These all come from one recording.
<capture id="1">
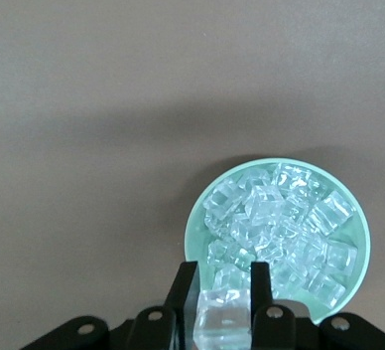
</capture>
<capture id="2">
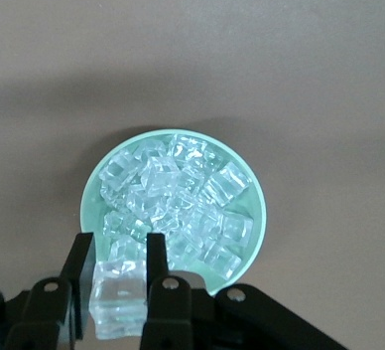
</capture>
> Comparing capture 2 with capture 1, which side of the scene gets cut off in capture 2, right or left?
left
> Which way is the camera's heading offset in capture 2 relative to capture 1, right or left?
right
